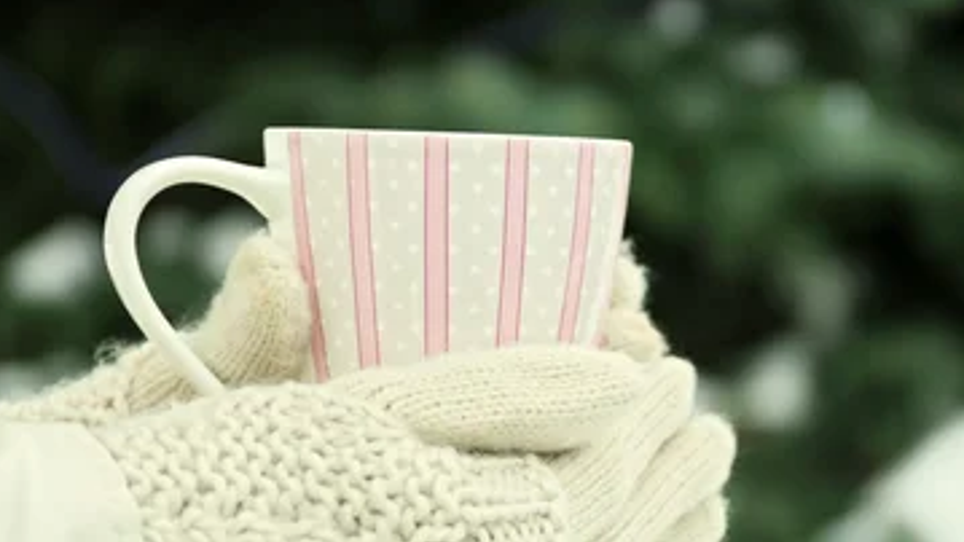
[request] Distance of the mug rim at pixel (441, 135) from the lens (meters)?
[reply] Depth: 0.667 m.
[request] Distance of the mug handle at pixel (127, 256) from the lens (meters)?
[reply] Depth: 0.672 m.
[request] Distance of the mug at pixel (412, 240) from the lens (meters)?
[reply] Depth: 0.667 m.
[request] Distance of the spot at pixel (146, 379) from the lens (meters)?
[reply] Depth: 0.724 m.
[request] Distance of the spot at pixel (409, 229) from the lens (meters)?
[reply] Depth: 0.666 m.
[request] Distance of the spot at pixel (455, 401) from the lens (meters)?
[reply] Depth: 0.663 m.
